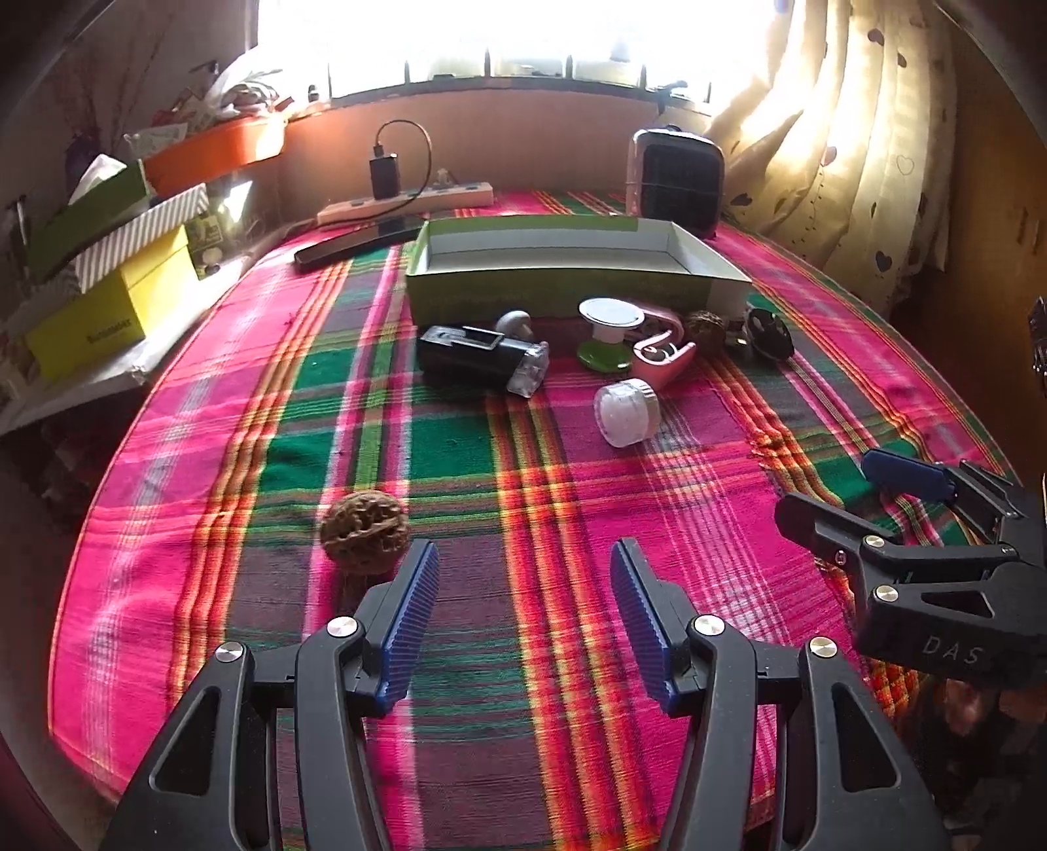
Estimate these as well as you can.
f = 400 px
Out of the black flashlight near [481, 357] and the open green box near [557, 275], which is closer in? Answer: black flashlight
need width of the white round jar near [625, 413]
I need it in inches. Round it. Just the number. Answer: 1
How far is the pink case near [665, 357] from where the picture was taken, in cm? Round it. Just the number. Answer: 21
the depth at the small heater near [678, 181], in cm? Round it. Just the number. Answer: 36
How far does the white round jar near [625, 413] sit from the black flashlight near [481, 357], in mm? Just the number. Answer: 76
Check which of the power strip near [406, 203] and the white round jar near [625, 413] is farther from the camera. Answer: power strip
